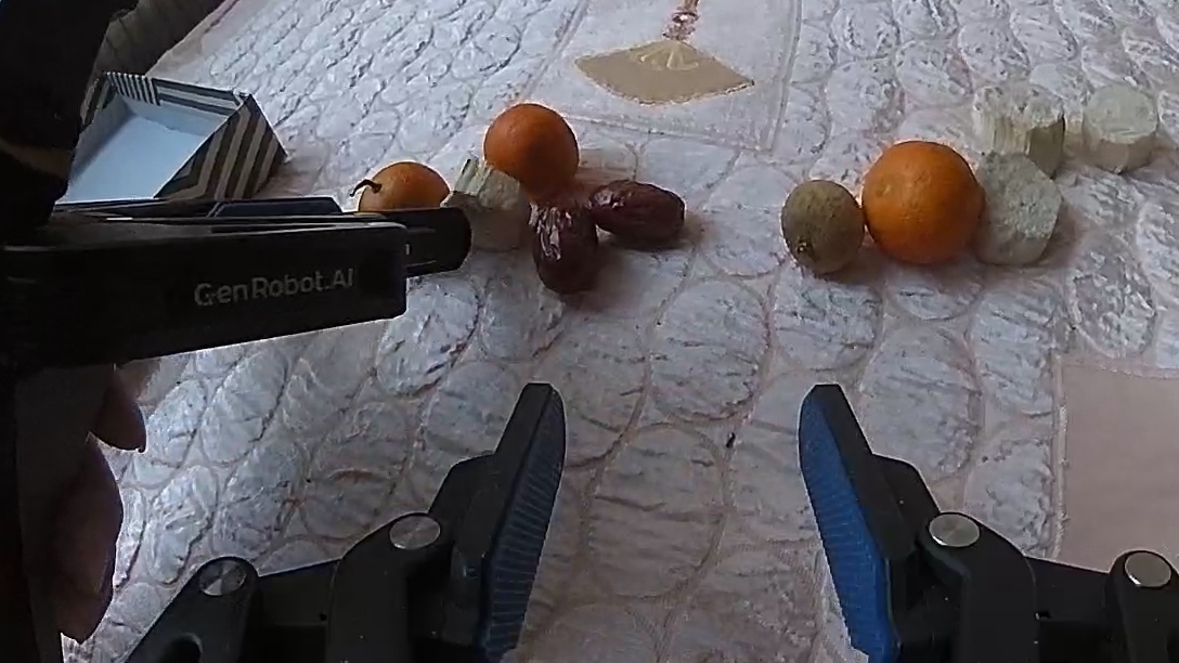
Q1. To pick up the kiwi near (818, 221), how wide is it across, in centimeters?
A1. I'd say 2.5 centimeters.

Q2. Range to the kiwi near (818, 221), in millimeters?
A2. Looks like 178 millimeters.

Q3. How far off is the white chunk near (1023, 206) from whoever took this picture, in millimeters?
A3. It's roughly 173 millimeters from the lens.

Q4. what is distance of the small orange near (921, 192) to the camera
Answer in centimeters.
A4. Looks like 16.7 centimeters.

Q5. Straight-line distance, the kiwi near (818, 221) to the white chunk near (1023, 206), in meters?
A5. I get 0.062 meters.

